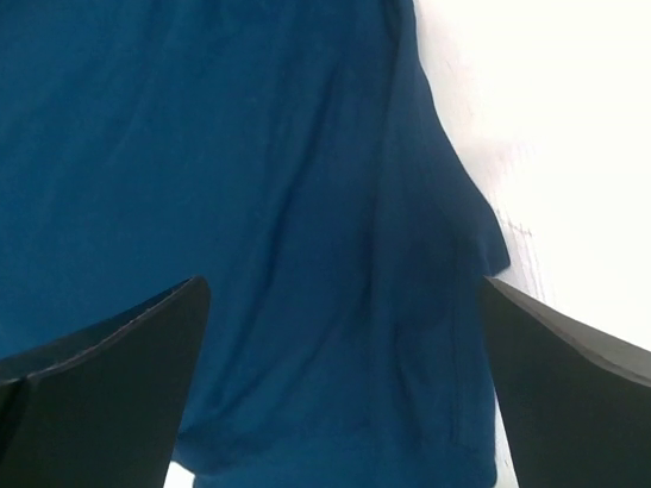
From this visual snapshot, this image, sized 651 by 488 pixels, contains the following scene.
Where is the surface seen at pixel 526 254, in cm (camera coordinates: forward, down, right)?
(25.2, 0.6, 11.1)

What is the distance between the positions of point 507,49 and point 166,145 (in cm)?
22.2

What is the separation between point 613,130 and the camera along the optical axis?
236mm

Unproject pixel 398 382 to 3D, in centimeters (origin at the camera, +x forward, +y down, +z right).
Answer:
(26.4, 7.9, 4.1)

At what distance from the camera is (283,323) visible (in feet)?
0.962

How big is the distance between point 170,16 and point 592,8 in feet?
0.844

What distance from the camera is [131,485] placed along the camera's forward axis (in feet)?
0.331

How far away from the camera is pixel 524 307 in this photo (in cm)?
11.2

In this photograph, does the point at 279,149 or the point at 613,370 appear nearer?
the point at 613,370

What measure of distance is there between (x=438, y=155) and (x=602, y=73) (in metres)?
0.095

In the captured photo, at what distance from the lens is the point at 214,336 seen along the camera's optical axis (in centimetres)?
30.4

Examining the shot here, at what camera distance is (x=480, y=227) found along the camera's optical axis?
252mm

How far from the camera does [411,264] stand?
261 millimetres

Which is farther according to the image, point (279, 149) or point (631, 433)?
point (279, 149)

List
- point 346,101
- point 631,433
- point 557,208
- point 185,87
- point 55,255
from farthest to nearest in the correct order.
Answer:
point 55,255 > point 185,87 > point 346,101 > point 557,208 > point 631,433

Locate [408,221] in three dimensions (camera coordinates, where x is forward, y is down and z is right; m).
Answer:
(0.261, -0.012, 0.047)

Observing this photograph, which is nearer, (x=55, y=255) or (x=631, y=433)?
(x=631, y=433)

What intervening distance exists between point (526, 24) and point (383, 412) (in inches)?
9.10

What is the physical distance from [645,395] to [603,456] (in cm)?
1.8

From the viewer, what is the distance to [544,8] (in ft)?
0.803

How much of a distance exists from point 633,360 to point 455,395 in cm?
18.7

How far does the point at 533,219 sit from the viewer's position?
0.250m

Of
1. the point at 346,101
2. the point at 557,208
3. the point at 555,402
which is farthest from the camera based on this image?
the point at 346,101
